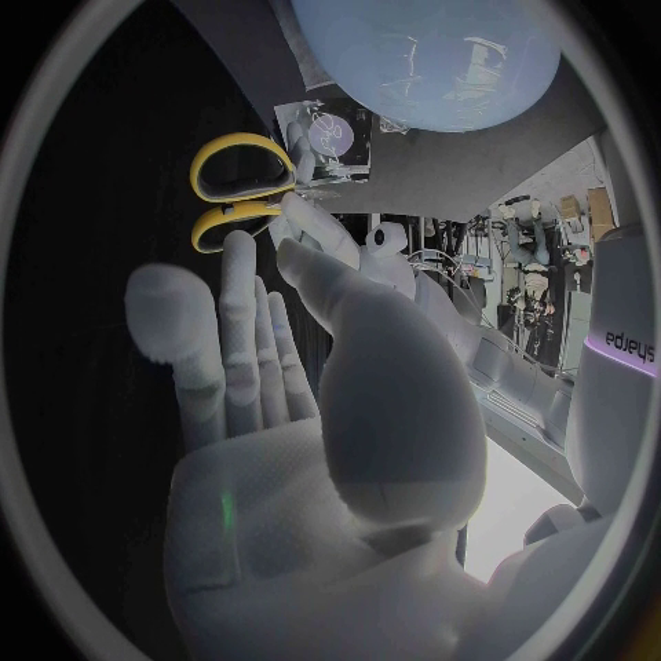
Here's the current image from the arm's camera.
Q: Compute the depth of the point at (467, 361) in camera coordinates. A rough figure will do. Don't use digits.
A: eleven inches
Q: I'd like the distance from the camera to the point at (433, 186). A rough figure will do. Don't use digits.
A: fifteen inches
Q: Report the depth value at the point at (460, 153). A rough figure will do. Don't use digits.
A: ten inches
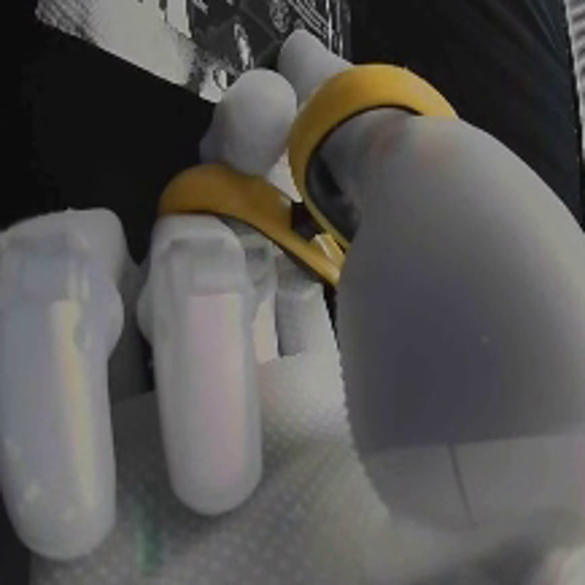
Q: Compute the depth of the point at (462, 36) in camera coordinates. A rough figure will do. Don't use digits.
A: thirty-three inches
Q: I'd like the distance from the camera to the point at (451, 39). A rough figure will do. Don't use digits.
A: thirty-two inches
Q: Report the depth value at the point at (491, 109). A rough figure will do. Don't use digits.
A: thirty-five inches
